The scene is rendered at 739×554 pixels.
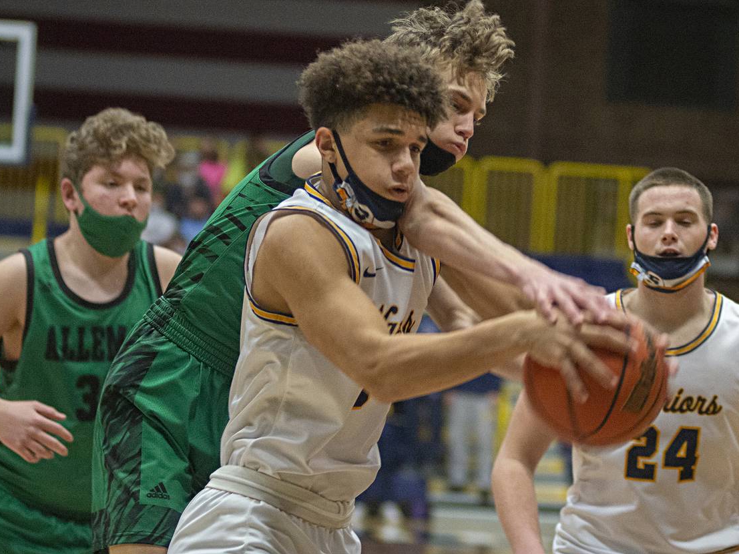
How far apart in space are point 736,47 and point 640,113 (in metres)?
1.88

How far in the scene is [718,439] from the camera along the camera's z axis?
136 inches

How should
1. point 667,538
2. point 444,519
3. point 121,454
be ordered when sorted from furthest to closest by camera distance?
point 444,519 → point 667,538 → point 121,454

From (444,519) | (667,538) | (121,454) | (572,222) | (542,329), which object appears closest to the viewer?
(542,329)

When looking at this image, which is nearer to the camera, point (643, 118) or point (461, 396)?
point (461, 396)

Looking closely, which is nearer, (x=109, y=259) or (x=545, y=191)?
(x=109, y=259)

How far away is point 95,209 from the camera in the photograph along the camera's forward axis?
3.80 metres

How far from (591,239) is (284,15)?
5.76 m

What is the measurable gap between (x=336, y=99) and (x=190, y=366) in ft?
2.69

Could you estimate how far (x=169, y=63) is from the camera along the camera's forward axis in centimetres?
1723

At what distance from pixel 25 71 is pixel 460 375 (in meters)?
10.9

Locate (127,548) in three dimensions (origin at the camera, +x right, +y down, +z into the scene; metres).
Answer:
(-0.57, 0.64, 2.71)

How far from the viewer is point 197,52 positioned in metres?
17.4

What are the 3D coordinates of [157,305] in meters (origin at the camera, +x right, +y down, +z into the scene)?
(-0.55, 0.07, 2.96)

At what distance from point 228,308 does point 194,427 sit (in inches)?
12.0

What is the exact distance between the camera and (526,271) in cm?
227

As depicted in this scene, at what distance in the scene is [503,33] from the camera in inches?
117

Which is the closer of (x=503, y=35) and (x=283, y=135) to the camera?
(x=503, y=35)

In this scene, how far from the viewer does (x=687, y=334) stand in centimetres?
361

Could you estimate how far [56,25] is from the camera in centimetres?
1700

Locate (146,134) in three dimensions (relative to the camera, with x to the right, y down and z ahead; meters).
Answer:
(-0.74, -0.48, 3.83)

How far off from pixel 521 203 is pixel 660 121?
315 cm

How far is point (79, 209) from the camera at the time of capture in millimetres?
3839
